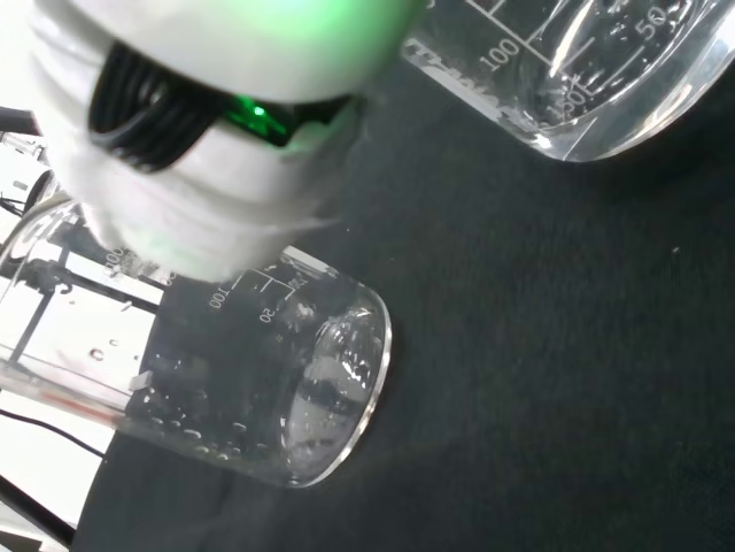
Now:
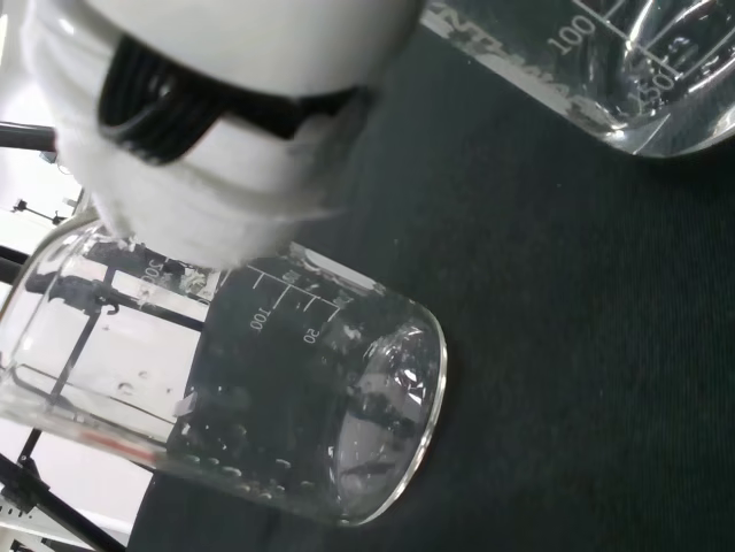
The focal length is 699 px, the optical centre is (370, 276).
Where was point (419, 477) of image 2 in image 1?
[363, 441]
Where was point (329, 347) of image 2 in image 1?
[283, 325]
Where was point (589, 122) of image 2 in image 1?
[517, 129]
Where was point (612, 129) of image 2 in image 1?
[536, 137]
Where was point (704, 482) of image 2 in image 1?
[595, 431]
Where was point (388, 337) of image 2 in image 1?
[339, 318]
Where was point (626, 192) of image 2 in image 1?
[548, 191]
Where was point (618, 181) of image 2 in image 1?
[542, 181]
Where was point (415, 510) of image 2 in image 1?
[358, 470]
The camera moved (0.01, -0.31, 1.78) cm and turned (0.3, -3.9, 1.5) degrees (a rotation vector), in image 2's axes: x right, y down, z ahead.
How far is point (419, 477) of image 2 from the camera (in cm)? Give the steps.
In image 1: (363, 441)
Lens distortion: small
Corrected for the turn = (363, 441) rotated by (-0.3, 3.9, -1.5) degrees = (415, 445)
Parallax in y = 445 - 477 = -32 px
Pixels from centre = 445 - 276 = 169 px
Depth = (focal length * move down - pixels from centre * move ahead) / parallax = (699 * (-0.31) - 169 * 1.78) / (-32) = (-216.69 - 300.82) / (-32) = -517.51 / (-32) = 16.2 cm
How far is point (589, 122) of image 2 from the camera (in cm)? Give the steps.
In image 1: (517, 129)
Lens distortion: small
Corrected for the turn = (517, 129) rotated by (-0.3, 3.9, -1.5) degrees = (563, 126)
Parallax in x = 563 - 589 = -26 px
Pixels from centre = 563 - 370 = 193 px
Depth = (focal length * move right - pixels from centre * move ahead) / parallax = (699 * 0.01 - 193 * 1.78) / (-26) = (6.99 - 343.54) / (-26) = -336.55 / (-26) = 12.9 cm
